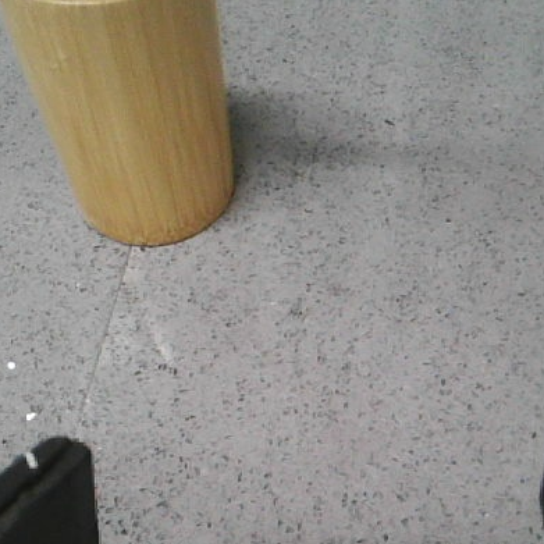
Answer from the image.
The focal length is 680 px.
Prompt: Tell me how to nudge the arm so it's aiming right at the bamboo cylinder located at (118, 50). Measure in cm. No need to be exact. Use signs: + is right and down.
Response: [-7, -7]

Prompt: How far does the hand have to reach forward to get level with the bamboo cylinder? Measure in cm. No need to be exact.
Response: 16

